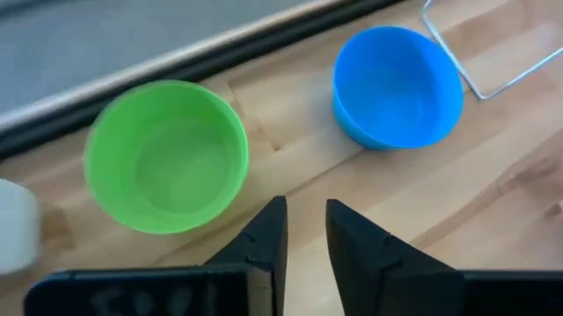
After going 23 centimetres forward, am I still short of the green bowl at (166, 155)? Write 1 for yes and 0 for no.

0

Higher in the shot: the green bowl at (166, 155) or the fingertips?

The green bowl at (166, 155).

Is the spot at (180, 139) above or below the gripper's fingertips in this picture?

Above.

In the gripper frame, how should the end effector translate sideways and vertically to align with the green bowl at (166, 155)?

11.6 centimetres left / 2.8 centimetres down.

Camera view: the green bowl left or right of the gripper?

Left.

